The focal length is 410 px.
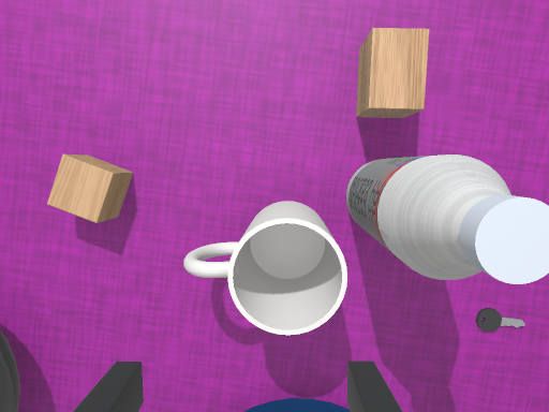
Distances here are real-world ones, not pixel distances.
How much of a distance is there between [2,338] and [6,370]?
0.03 meters

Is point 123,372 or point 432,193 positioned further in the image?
point 432,193

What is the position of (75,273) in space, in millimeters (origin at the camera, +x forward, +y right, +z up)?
(350, -171, -58)

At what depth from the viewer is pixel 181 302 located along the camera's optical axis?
350 millimetres

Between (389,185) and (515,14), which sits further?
(515,14)

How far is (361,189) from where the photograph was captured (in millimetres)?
273

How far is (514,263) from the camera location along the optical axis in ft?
0.46

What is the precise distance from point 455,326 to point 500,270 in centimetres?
23.2

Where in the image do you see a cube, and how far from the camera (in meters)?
(89, 188), 0.302 meters

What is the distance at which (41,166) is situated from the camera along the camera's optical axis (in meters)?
0.34

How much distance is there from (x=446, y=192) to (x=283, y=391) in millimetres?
256

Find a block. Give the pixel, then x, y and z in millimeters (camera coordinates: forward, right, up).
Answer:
(392, 73), at (275, 80, 89)

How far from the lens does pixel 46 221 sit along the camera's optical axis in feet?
1.14

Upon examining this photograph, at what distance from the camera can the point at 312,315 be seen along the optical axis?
0.809 feet

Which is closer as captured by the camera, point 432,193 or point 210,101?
point 432,193

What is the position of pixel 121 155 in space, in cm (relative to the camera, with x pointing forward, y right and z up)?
(33.9, -12.7, 4.2)

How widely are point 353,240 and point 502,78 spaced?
17.4 cm

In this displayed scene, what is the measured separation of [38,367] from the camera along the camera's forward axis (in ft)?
1.18

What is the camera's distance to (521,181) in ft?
1.08

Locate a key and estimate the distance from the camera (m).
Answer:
[495, 320], 0.340 m

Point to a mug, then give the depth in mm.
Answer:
(280, 269), 340 mm

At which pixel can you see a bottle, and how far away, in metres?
[446, 217], 0.165 metres
